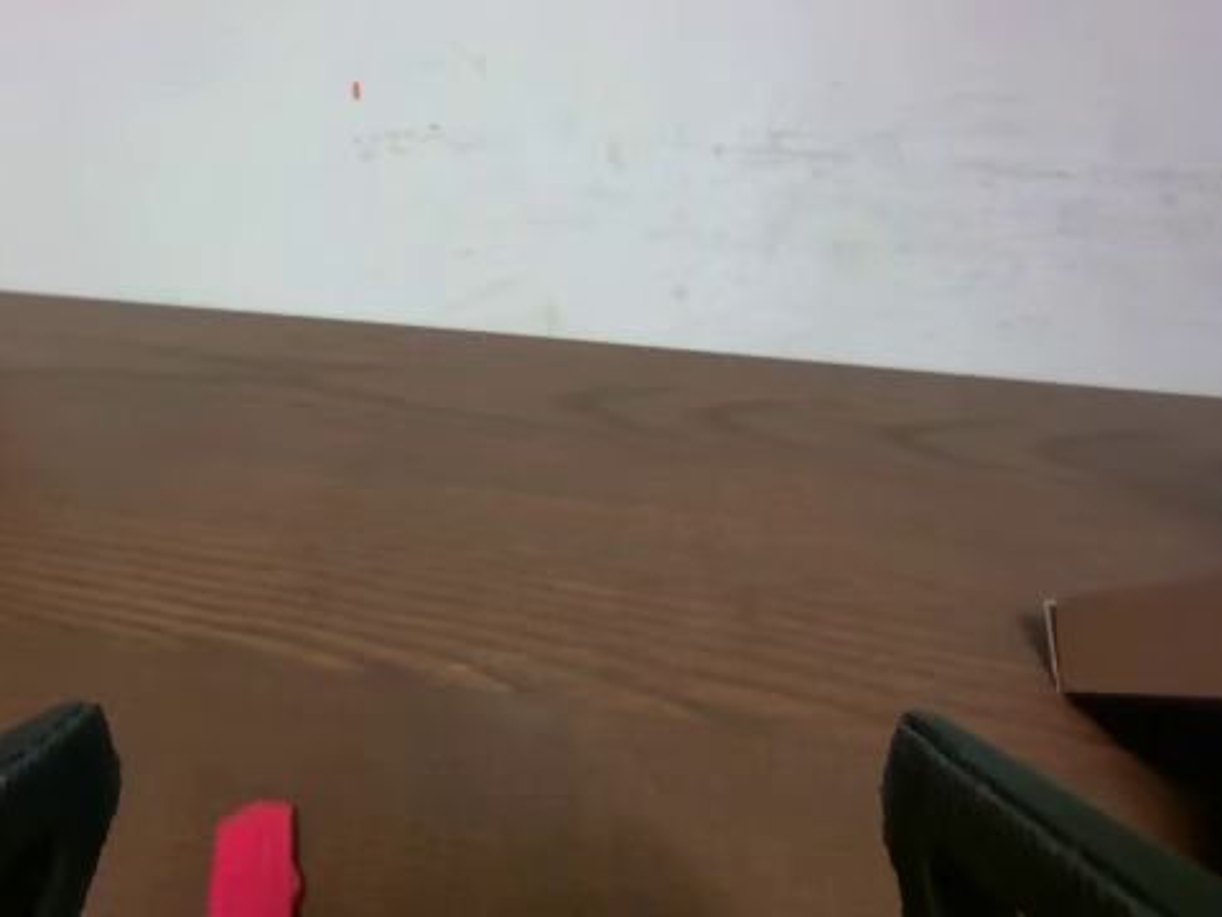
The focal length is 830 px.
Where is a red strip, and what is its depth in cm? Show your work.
Position in the image: (258, 877)
Edges: (215, 858), (294, 858)
Size in pixels = 294 - 215 = 79 px
Actual size ≈ 2.4 cm
Depth = focal length × actual size / size in pixels = 830 × 2.4 / 79 = 25.2 cm
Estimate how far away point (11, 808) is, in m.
0.08
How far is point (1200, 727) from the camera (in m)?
0.32
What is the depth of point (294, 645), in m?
0.34
